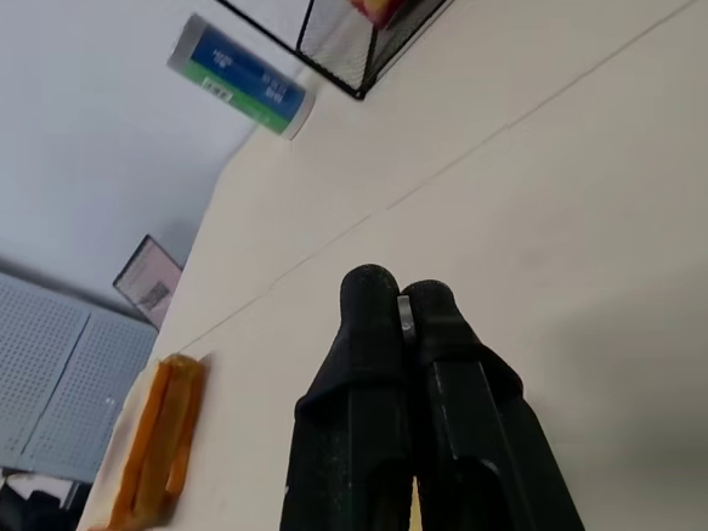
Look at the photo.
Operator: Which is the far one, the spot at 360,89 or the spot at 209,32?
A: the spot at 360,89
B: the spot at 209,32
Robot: B: the spot at 209,32
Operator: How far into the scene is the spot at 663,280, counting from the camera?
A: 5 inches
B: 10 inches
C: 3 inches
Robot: A: 5 inches
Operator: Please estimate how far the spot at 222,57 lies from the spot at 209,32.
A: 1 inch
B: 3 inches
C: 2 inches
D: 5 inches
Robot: A: 1 inch
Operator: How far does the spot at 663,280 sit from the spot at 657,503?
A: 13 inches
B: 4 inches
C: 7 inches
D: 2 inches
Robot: D: 2 inches
